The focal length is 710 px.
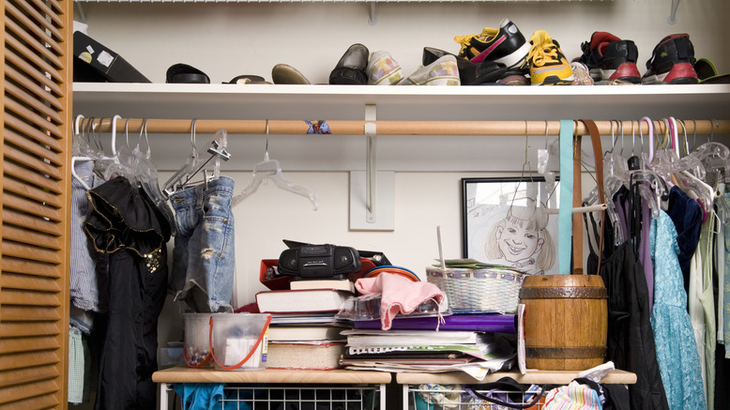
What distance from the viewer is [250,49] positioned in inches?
89.9

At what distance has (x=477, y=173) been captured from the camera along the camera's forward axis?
2209 millimetres

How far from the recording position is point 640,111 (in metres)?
2.15

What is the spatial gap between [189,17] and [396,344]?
51.9 inches

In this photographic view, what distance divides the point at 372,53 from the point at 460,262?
2.24ft

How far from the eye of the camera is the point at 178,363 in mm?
1946

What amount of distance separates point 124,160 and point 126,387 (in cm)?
59

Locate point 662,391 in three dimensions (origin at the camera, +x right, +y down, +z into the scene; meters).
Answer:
(0.70, 0.44, 1.66)

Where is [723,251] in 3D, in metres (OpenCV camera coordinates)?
(0.93, 0.12, 1.83)

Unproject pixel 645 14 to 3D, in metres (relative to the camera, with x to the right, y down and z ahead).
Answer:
(0.91, -0.62, 2.29)

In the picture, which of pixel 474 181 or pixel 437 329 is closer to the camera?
pixel 437 329

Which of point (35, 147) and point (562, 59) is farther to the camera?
point (562, 59)

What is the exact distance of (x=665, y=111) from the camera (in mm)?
2147

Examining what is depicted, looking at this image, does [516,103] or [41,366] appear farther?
[516,103]

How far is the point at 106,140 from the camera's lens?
7.11 ft

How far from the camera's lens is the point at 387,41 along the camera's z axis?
7.46 ft

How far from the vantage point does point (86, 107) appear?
2090mm

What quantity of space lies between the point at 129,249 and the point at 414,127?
0.81 metres

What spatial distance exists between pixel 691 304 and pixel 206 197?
1274mm

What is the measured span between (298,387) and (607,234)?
2.97 feet

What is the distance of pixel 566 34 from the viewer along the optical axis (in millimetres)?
2278
